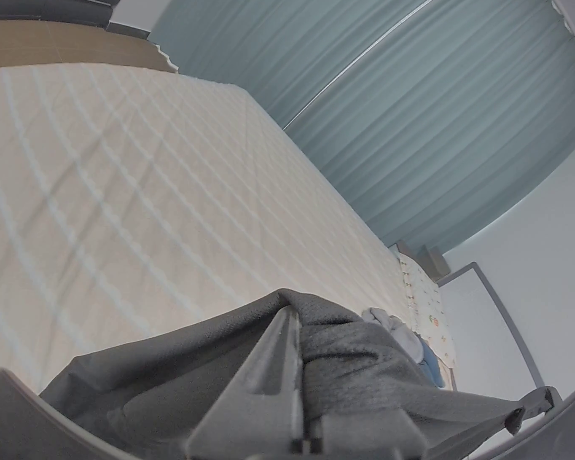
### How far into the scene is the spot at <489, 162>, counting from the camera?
It's roughly 119.2 centimeters from the lens.

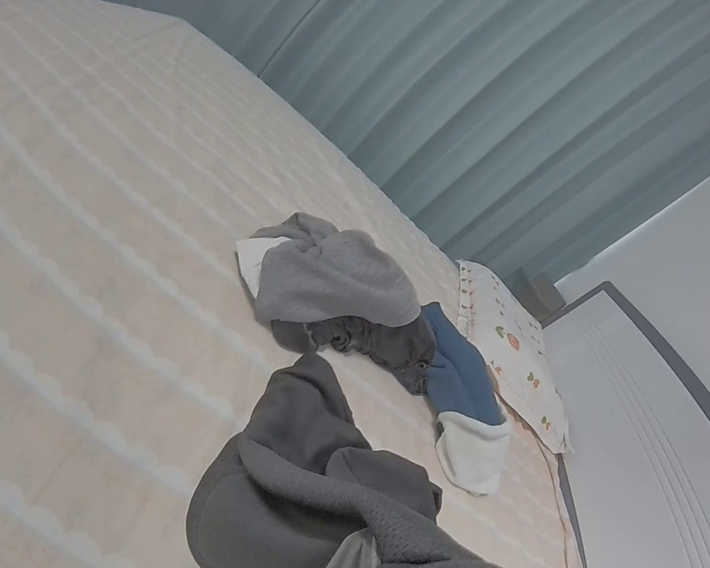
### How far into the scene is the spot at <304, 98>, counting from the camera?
It's roughly 148.2 centimeters from the lens.

